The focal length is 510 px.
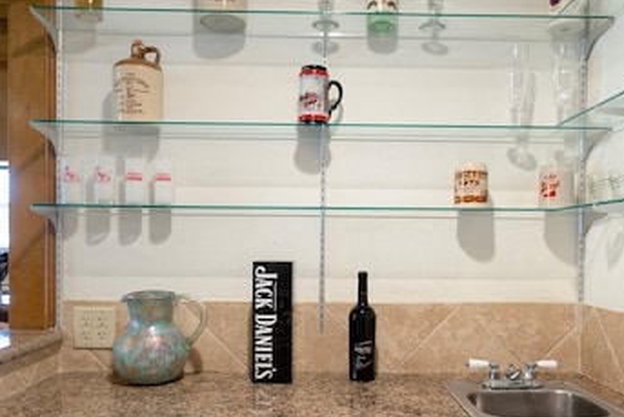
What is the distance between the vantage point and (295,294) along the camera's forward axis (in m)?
1.59

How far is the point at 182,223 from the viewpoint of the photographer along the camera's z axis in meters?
1.63

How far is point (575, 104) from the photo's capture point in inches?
63.1

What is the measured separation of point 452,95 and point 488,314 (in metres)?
0.71

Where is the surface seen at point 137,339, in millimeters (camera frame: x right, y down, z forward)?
(-476, 365, 1410)

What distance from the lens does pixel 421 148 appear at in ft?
5.35

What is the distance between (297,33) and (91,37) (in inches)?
25.2

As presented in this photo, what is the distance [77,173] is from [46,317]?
0.45 m

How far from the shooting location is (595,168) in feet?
5.02

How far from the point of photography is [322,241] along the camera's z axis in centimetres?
161

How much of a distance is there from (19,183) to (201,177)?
53 centimetres

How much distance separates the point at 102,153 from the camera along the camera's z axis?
64.8 inches

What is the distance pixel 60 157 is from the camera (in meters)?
1.63

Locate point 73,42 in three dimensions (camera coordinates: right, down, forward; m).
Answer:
(-0.73, -0.50, 1.70)

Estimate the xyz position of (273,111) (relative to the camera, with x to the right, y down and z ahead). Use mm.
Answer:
(-114, -297, 1662)

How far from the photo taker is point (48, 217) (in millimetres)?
1611

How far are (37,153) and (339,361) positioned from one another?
1104mm

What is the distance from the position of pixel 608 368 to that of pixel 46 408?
1.49 metres
